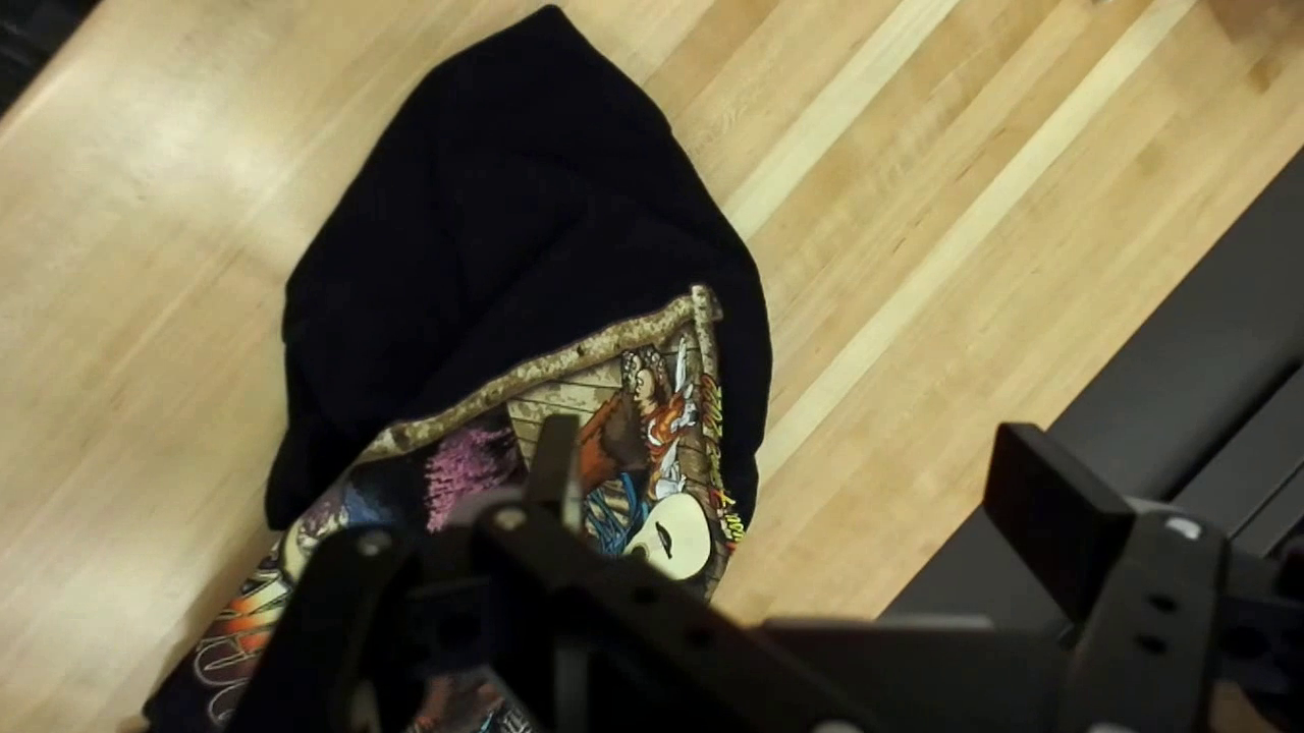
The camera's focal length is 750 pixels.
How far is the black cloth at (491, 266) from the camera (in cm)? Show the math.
True size ≈ 22.7 cm
Edges: (295, 270), (752, 261)
Apparent size = sqrt((752 - 295)^2 + (270 - 261)^2) = 457 px
Depth = focal length * true size / apparent size = 750 * 22.7 / 457 = 37.3 cm
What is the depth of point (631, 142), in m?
0.357
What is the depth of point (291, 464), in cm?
33.9
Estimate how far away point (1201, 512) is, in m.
0.582
